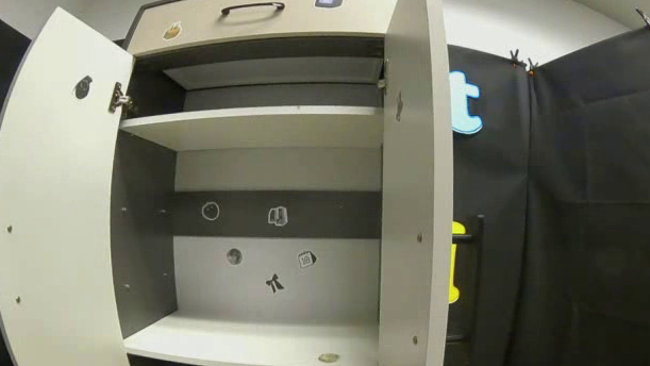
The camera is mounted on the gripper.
**camera distance: the spot at pixel x=138, y=280 less than the spot at pixel x=492, y=261?
1) Yes 2) No**
1

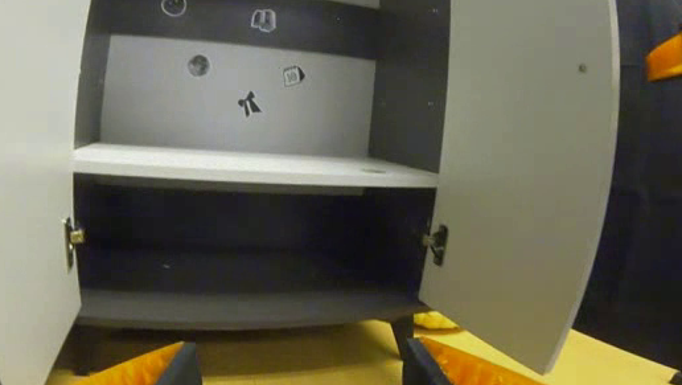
**camera distance: the spot at pixel x=205, y=353 less than the grey-and-white cabinet @ x=261, y=64?
1) No 2) Yes**
2

